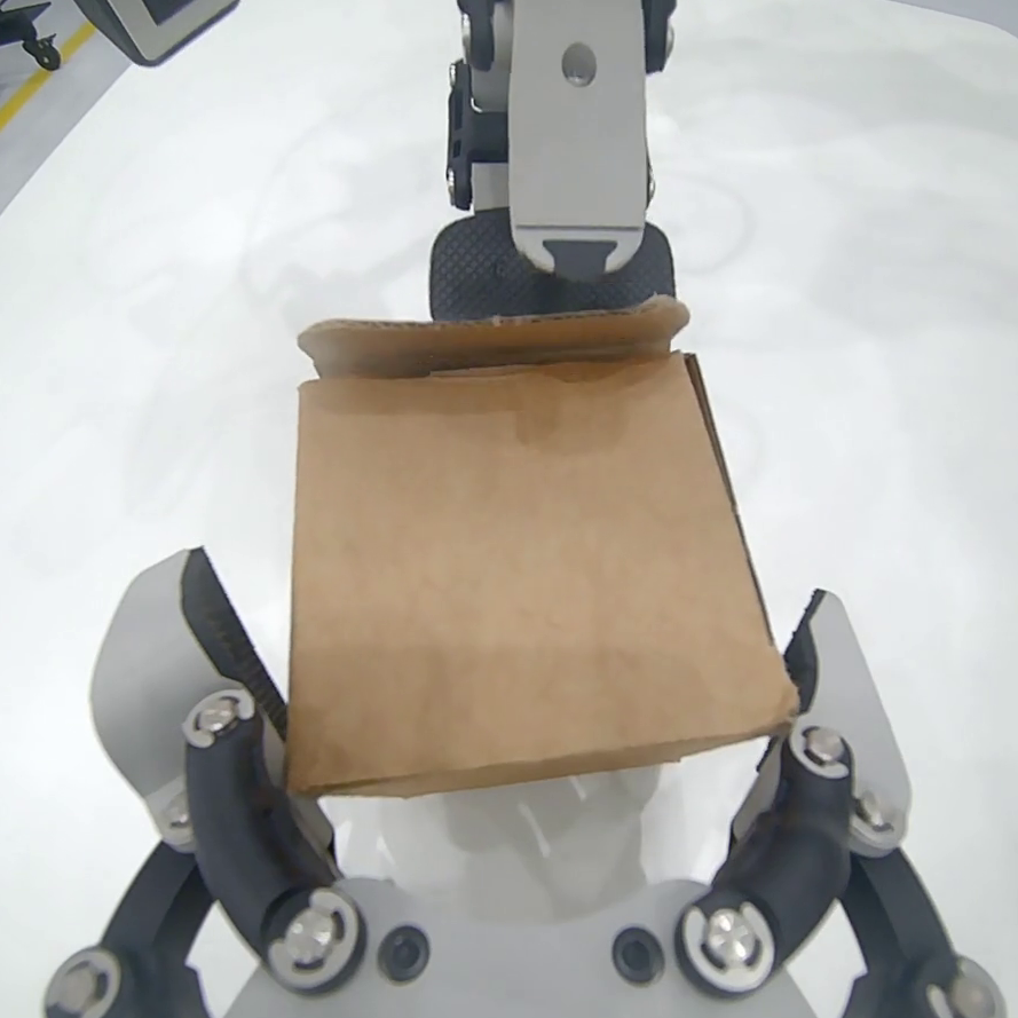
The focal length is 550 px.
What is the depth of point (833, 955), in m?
0.138
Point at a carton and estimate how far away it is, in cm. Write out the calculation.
Position in the image: (515, 561)
Edge pixels: (292, 564), (742, 532)
Span in pixels = √((742 - 292)² + (564 - 532)²) = 451 px
True span ≈ 7.9 cm
Depth = focal length × true span / span in pixels = 550 × 7.9 / 451 = 9.6 cm
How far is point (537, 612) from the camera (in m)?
0.092
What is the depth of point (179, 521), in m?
0.190
